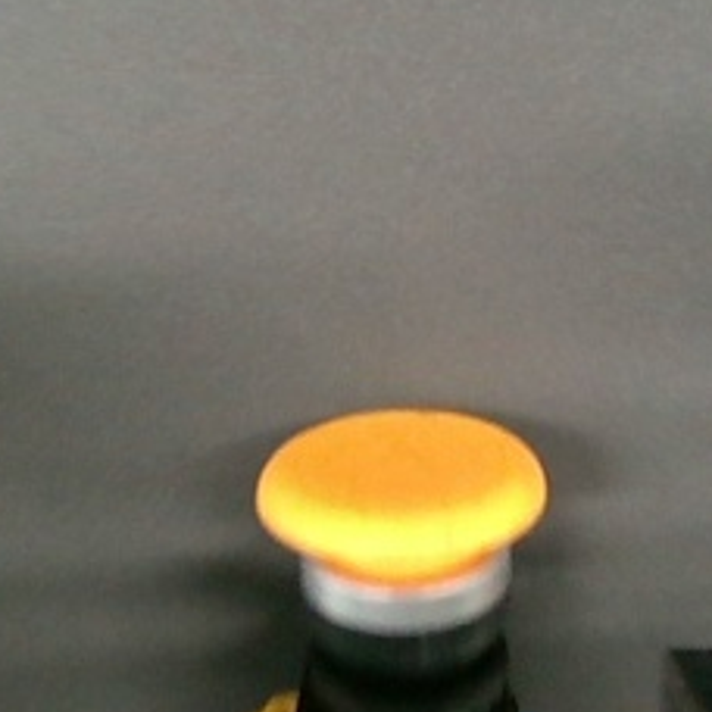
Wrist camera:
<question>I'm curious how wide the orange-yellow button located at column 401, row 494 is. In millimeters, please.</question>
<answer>Around 39 millimeters, I'd say.</answer>
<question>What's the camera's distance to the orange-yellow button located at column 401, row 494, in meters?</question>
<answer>The depth is 0.164 meters.</answer>
